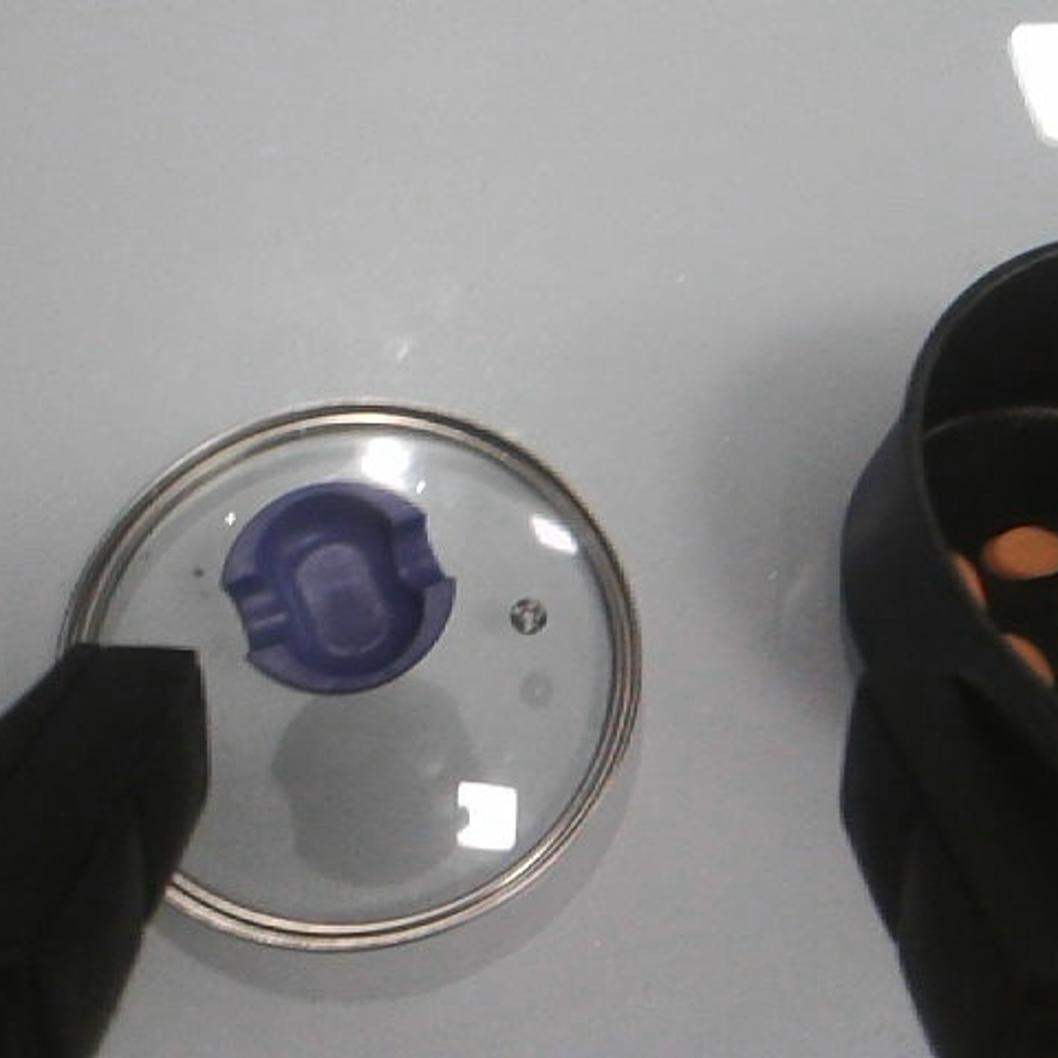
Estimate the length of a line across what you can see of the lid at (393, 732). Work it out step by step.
True span ~ 16.9 cm
Edges: (263, 422), (471, 916)
Span in pixels = sqrt((471 - 263)**2 + (916 - 422)**2) = 536 px
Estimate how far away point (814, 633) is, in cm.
34.4
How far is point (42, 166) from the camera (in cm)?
41.5
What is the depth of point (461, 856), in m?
0.307
